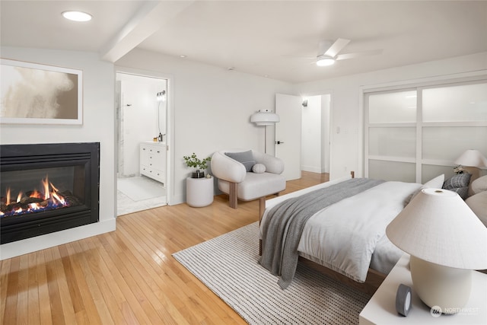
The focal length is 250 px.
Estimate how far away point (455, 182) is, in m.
2.580
